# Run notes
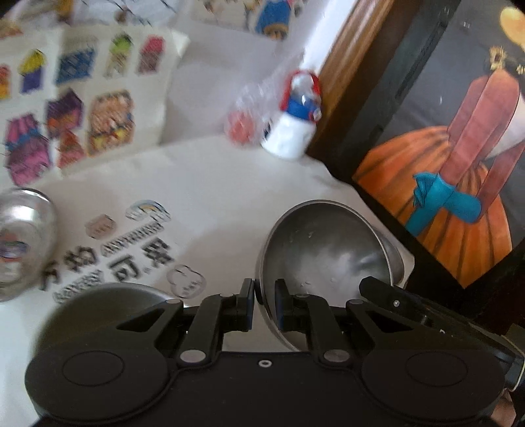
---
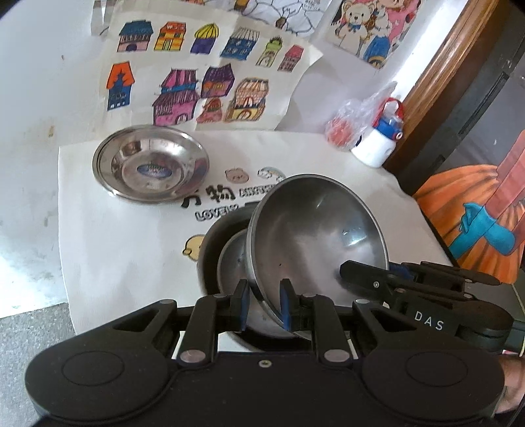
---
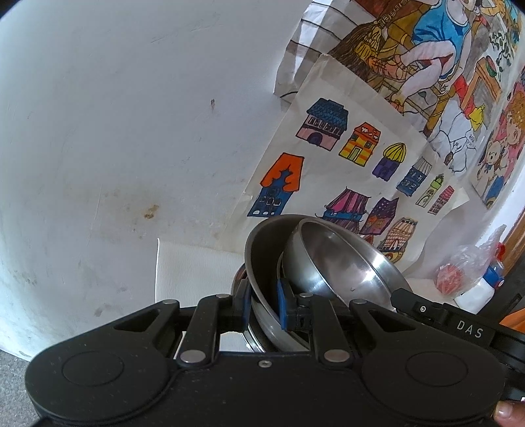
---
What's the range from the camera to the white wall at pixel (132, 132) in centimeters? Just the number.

17.9

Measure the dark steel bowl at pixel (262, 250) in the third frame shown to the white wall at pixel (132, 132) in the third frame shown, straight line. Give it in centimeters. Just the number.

15.2

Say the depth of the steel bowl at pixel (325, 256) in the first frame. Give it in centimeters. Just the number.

19.8

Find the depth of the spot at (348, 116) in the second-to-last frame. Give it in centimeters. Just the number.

53.0

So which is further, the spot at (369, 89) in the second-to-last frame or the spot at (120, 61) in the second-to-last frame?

spot at (369, 89) in the second-to-last frame

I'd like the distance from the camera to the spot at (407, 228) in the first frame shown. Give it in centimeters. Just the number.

73.4

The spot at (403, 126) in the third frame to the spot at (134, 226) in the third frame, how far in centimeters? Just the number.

32.4

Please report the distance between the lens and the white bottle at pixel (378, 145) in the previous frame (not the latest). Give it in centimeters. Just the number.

55.6

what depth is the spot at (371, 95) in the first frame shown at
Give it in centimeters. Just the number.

62.9

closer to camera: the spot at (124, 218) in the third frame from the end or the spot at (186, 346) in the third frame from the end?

spot at (186, 346) in the third frame from the end

